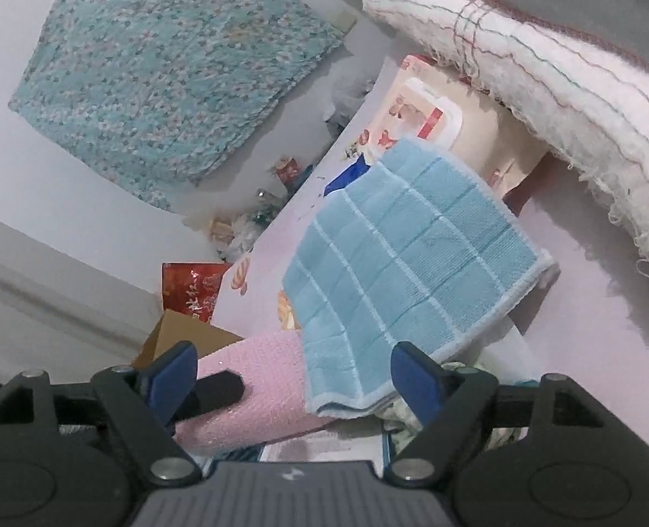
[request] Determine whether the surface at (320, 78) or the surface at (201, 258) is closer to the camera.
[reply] surface at (320, 78)
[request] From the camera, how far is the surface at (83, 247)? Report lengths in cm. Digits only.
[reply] 166
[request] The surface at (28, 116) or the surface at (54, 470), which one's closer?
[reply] surface at (54, 470)
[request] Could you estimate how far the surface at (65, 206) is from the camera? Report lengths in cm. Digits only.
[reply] 168
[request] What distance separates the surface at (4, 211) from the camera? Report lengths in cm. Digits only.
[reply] 144
